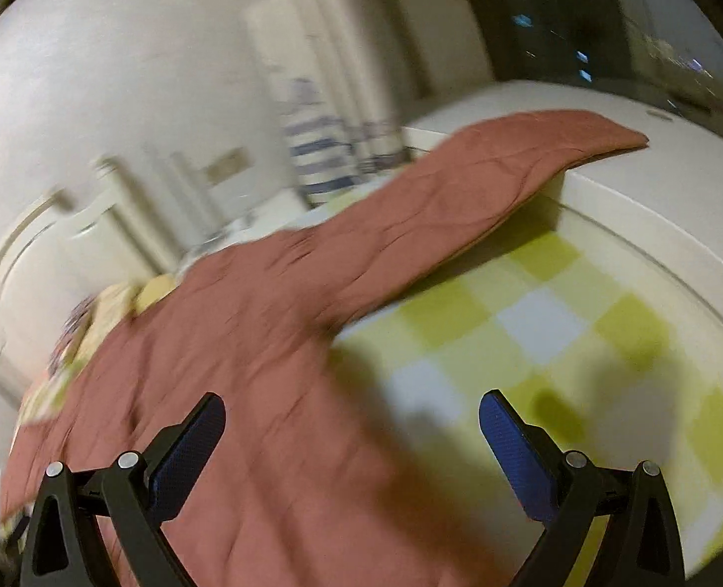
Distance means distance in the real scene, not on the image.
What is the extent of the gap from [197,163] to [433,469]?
1147 mm

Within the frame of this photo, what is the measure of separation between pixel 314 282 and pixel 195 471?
0.20 metres

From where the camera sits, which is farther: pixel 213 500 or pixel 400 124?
pixel 400 124

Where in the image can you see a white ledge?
[649, 205]

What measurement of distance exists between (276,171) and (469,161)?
3.175 ft

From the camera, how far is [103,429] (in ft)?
0.81

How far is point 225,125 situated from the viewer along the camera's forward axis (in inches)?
34.89

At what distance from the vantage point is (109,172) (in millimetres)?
740

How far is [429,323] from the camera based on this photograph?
0.23 metres

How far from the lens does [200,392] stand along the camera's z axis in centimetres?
23.1

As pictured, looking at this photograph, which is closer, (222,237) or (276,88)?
(276,88)

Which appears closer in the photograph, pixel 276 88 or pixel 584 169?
pixel 584 169

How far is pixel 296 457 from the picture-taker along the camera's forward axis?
0.16m

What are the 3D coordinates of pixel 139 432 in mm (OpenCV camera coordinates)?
(-219, 134, 222)

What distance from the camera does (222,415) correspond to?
0.330ft

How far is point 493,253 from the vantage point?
254 mm

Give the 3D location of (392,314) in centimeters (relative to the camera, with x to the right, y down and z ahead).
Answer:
(2.5, 1.7, 24.8)

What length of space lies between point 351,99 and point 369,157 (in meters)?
0.11
